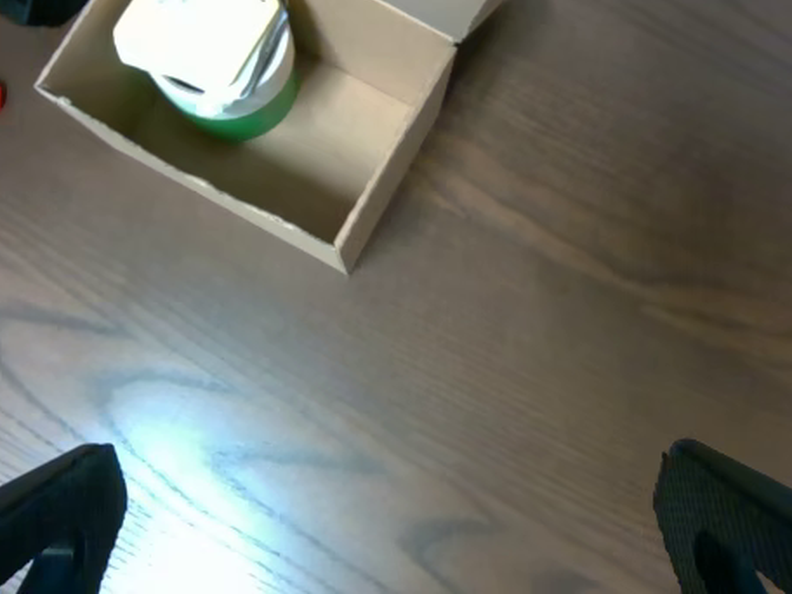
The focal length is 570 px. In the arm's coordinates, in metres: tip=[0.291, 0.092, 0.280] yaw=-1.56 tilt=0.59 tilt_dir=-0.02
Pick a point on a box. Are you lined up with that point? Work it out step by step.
Box: at (308, 179)
Going straight down, the gripper lands at: (378, 398)
Error right in the picture ≈ -0.051 m
Error up in the picture ≈ 0.151 m
Picture right, in the arm's axes = (cos(yaw), sin(yaw)) = (cos(-1.56), sin(-1.56)) = (0.011, -1.000)
Picture up, in the arm's axes = (-sin(yaw), cos(yaw)) = (1.000, 0.011)
Move = error right × picture right + error up × picture up = -0.051 × (0.011, -1.000) + 0.151 × (1.000, 0.011) = (0.150, 0.053) m
Target = tip + move = (0.291, 0.092) + (0.150, 0.053) = (0.441, 0.145) m
Distance to move = √(0.150² + 0.053²) = 0.159 m
Lined up (within 0.02 m)? 0.159 ≥ 0.02, so no
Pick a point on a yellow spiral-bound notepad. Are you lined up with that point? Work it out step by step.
Yellow spiral-bound notepad: at (200, 19)
Going straight down, the gripper lands at: (378, 398)
Error right in the picture ≈ -0.101 m
Error up in the picture ≈ 0.208 m
Picture right, in the arm's axes = (cos(yaw), sin(yaw)) = (cos(-1.56), sin(-1.56)) = (0.011, -1.000)
Picture up, in the arm's axes = (-sin(yaw), cos(yaw)) = (1.000, 0.011)
Move = error right × picture right + error up × picture up = -0.101 × (0.011, -1.000) + 0.208 × (1.000, 0.011) = (0.207, 0.103) m
Target = tip + move = (0.291, 0.092) + (0.207, 0.103) = (0.498, 0.195) m
Distance to move = √(0.207² + 0.103²) = 0.231 m
Lined up (within 0.02 m)? 0.231 ≥ 0.02, so no
